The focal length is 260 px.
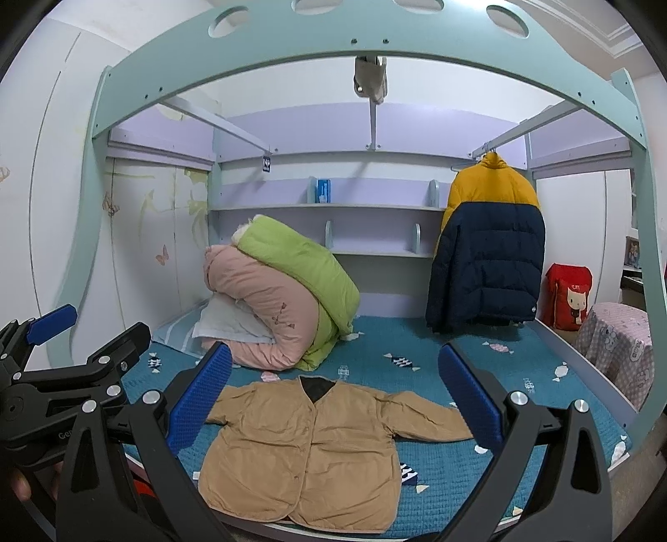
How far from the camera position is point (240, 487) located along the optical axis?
1.365ft

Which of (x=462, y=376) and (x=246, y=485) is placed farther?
(x=246, y=485)

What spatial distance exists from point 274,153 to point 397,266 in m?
0.943

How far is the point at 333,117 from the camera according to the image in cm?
124.8

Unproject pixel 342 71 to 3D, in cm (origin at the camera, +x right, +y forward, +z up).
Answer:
(5.5, 117.0, 117.6)

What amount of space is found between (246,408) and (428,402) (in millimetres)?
564

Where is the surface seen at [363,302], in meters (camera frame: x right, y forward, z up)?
(0.175, 1.498, -0.154)

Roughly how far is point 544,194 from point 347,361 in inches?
58.47

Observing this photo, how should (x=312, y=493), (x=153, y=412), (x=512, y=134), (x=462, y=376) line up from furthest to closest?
1. (x=512, y=134)
2. (x=312, y=493)
3. (x=462, y=376)
4. (x=153, y=412)

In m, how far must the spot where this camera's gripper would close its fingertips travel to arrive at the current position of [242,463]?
0.603

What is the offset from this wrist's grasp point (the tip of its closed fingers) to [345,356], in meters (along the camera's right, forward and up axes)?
(0.053, 0.942, -0.308)

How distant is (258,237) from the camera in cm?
103.7

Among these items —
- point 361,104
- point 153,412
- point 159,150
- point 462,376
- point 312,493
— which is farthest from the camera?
point 361,104

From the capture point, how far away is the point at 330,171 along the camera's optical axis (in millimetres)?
1359

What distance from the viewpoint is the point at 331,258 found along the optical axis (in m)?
1.198

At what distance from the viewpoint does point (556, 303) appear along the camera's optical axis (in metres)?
1.206

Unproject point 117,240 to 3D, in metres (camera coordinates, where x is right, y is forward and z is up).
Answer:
(-0.887, 0.793, 0.144)

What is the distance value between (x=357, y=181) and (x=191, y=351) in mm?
1178

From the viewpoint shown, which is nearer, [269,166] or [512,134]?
[512,134]

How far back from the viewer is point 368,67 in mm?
433

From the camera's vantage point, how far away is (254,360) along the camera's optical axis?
36.12 inches

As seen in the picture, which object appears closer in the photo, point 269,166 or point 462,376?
point 462,376

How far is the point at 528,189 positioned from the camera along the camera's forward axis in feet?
2.967

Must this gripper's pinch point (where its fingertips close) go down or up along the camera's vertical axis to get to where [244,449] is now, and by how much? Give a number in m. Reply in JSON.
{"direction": "down", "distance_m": 0.414}

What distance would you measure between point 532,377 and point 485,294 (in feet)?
1.462

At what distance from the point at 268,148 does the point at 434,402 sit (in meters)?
1.403

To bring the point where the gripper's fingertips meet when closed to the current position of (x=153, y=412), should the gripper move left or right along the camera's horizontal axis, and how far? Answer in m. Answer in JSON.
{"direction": "left", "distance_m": 0.061}
